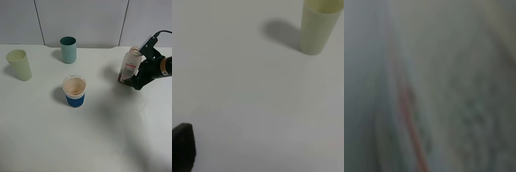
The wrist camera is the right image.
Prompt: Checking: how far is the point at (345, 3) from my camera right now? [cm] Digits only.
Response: 15.0

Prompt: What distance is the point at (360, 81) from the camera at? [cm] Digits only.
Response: 14.2

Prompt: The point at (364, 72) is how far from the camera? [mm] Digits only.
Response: 143

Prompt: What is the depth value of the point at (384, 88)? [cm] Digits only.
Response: 14.3

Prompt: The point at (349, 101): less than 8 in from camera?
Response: yes

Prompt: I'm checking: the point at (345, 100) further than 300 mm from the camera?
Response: no

